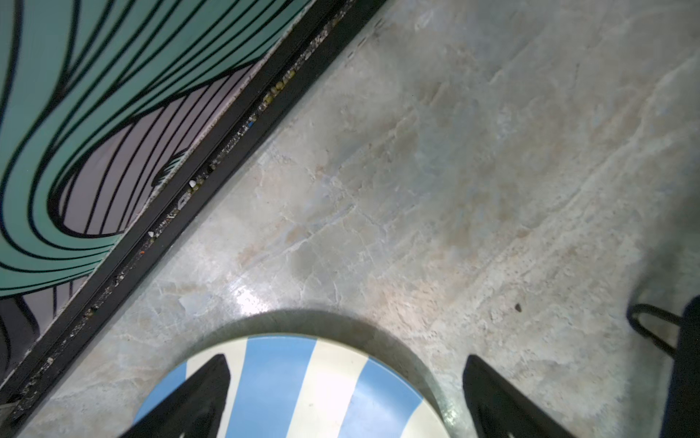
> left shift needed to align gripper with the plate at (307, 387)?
yes
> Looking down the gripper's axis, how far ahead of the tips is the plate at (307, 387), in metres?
0.027 metres
